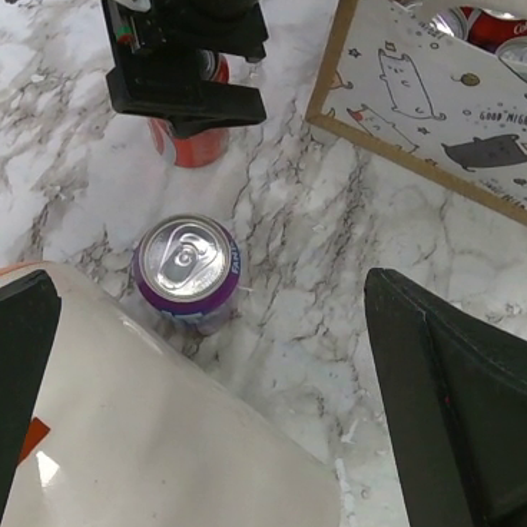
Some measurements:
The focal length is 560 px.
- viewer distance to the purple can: 12.9 inches
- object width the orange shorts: Orange shorts not visible
